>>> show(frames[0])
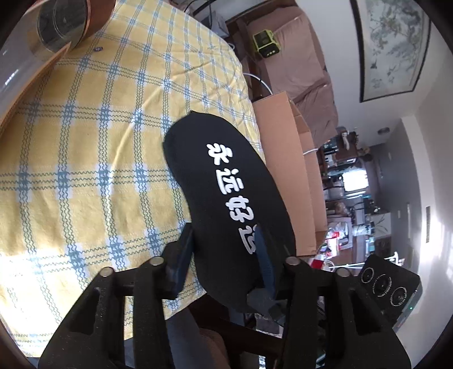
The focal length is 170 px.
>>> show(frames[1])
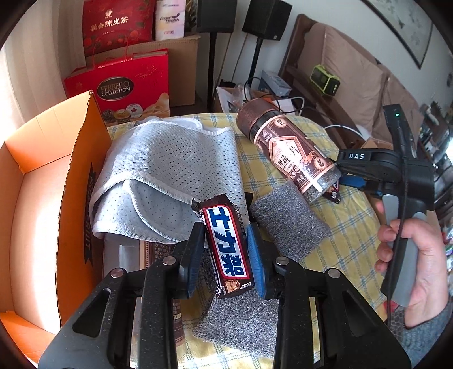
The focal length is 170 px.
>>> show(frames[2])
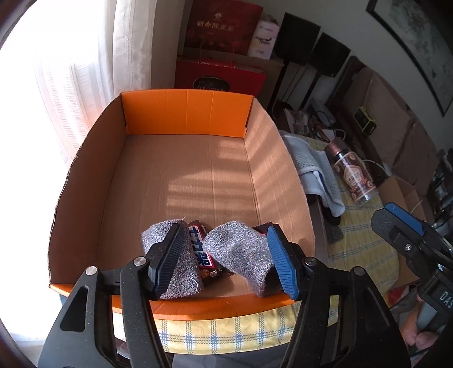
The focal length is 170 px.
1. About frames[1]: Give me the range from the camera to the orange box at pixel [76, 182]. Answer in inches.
about 3.9 inches
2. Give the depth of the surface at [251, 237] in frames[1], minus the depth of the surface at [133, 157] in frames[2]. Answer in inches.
-6.4 inches
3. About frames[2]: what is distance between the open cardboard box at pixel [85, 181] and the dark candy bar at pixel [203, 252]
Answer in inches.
about 6.6 inches
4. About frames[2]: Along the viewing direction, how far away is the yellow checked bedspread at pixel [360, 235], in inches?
about 10.4 inches
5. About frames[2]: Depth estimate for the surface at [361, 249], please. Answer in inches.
about 9.7 inches
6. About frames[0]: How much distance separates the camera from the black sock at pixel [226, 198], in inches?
about 5.1 inches
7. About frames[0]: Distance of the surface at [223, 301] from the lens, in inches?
about 4.1 inches
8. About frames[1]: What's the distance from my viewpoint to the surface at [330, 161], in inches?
about 7.1 inches
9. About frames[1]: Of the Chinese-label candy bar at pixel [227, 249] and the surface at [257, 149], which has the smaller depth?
the Chinese-label candy bar at pixel [227, 249]
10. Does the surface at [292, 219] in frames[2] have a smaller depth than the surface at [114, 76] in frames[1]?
yep
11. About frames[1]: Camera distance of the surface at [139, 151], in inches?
about 5.1 inches
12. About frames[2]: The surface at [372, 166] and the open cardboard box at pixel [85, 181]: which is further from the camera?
the surface at [372, 166]
